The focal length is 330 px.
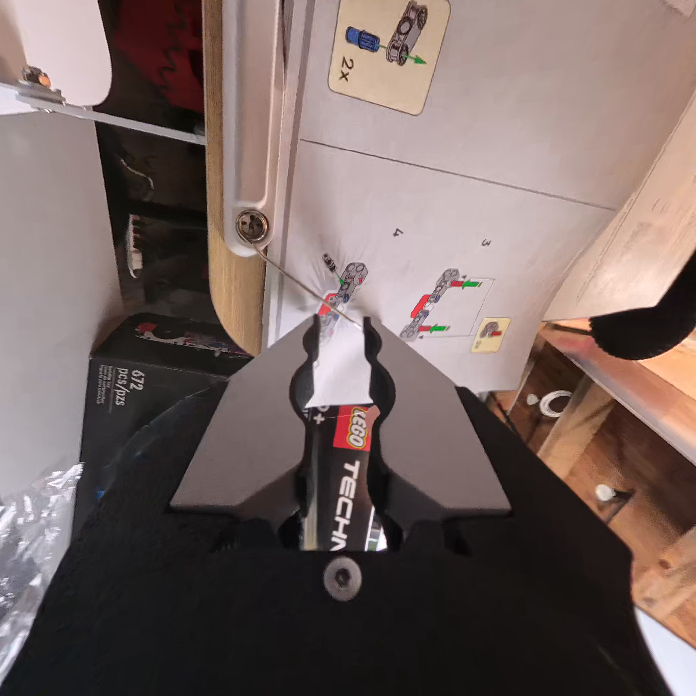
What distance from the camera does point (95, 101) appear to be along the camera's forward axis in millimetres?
229

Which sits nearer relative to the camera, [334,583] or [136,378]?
[334,583]

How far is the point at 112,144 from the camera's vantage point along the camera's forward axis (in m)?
1.24

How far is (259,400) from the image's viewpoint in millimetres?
88

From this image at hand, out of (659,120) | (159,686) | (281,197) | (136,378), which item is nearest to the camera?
(159,686)

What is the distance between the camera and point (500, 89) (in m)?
0.13

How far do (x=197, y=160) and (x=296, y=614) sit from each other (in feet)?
7.07

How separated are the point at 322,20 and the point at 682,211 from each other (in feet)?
1.03

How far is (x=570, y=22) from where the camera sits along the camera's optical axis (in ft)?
0.40

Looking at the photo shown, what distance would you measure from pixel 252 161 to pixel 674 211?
32.1 cm

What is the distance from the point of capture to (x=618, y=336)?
44.80 inches

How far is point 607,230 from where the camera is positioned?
0.686 ft

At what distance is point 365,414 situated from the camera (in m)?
0.29

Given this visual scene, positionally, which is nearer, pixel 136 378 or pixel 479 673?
pixel 479 673

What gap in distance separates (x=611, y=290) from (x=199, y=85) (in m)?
1.54

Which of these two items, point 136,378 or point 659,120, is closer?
point 659,120

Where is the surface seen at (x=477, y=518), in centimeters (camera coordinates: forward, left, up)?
(6.2, -2.4, -3.2)

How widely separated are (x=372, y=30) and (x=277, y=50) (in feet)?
0.10

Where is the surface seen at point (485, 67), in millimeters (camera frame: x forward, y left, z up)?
(120, -50, 102)

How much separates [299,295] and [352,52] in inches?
3.33

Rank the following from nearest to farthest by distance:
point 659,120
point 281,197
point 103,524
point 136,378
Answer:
1. point 103,524
2. point 281,197
3. point 659,120
4. point 136,378

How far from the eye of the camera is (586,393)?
2928 millimetres

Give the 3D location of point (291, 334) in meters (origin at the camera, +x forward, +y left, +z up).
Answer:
(0.118, 0.021, 0.005)
